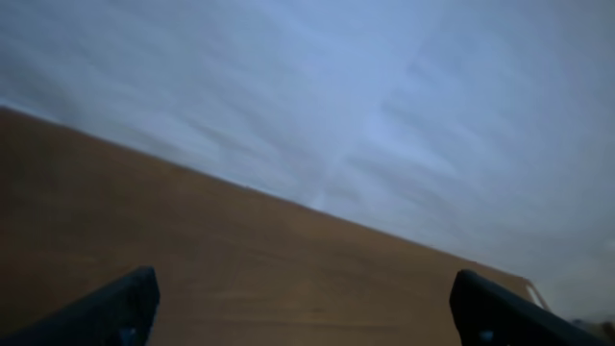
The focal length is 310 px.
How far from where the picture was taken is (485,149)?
0.68m

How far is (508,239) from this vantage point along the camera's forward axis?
0.86 m

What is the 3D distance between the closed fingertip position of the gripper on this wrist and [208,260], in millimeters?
475

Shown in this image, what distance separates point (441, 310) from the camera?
69.8 centimetres

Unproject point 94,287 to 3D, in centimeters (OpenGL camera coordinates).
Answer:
(-28.0, -15.5, -41.9)

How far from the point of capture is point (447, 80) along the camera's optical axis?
581mm

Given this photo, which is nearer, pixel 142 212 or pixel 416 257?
pixel 142 212

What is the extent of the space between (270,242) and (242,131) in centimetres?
23.3

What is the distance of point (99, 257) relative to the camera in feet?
1.49

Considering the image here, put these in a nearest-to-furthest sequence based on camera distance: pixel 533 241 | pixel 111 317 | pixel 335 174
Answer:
pixel 111 317, pixel 335 174, pixel 533 241

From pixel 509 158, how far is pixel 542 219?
26.4cm

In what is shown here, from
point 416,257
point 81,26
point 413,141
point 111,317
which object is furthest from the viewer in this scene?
point 416,257

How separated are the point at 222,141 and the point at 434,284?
60.6 cm

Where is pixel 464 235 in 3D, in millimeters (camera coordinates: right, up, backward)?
(448, -170, -846)

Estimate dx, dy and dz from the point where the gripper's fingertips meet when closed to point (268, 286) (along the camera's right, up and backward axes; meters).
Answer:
(-0.056, -0.163, -0.449)

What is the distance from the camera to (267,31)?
1.722 feet

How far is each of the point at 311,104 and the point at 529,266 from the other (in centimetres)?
86.8

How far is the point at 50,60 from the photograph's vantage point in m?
0.54

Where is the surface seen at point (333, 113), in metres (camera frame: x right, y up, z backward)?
(0.066, 0.119, -0.620)

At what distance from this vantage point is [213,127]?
632 mm

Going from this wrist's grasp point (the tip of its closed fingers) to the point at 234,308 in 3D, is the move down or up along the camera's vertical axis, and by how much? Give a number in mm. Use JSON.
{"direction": "down", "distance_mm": 175}

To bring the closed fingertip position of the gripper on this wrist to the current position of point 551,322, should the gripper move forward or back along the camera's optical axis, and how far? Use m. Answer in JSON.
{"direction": "back", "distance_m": 0.031}

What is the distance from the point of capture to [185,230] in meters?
0.56

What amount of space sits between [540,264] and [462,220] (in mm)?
369

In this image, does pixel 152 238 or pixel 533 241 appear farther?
pixel 533 241

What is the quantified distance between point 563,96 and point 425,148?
0.27 metres

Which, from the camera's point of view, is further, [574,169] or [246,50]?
[574,169]
